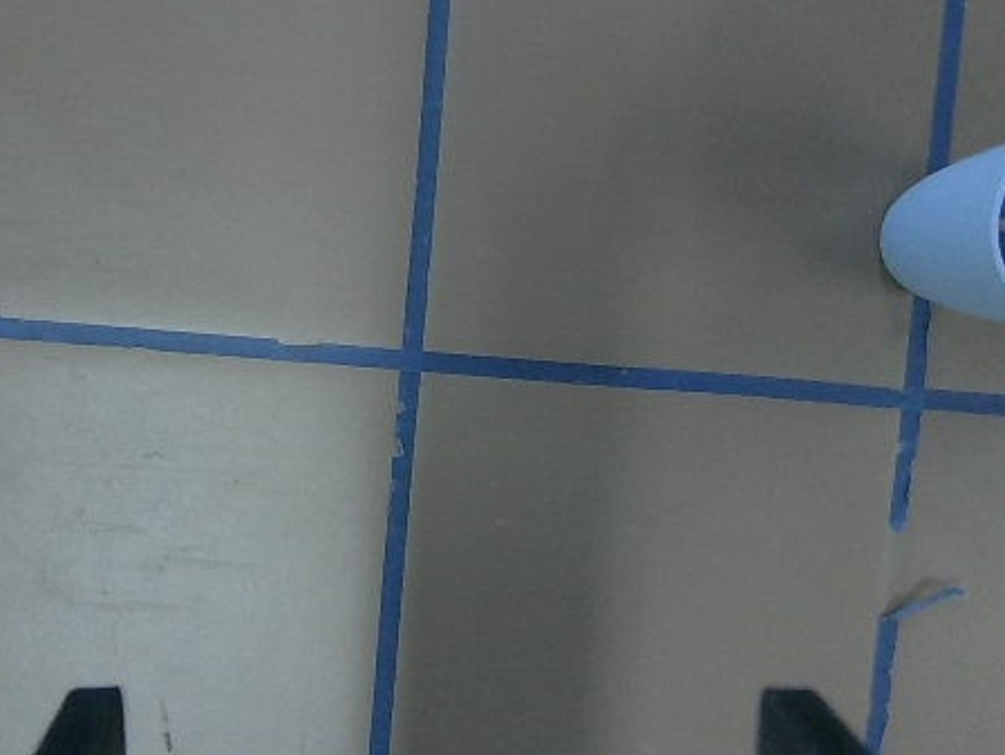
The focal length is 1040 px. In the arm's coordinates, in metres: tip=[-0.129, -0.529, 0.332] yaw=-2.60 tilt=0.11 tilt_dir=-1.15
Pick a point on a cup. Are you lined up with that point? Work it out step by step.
Cup: at (970, 236)
Going straight down, the gripper lands at: (376, 457)
Error right in the image ≈ 0.231 m
Error up in the image ≈ 0.092 m
Image right, in the arm's axes = (cos(yaw), sin(yaw)) = (cos(-2.60), sin(-2.60)) = (-0.857, -0.516)
Image up, in the arm's axes = (-sin(yaw), cos(yaw)) = (0.516, -0.857)
Move = error right × image right + error up × image up = 0.231 × (-0.857, -0.516) + 0.092 × (0.516, -0.857) = (-0.150, -0.198) m
New position = tip + move = (-0.129, -0.529) + (-0.150, -0.198) = (-0.279, -0.727) m
Distance to move = √((-0.150)² + (-0.198)²) = 0.248 m
Lined up (within 0.02 m)? 0.248 ≥ 0.02, so no
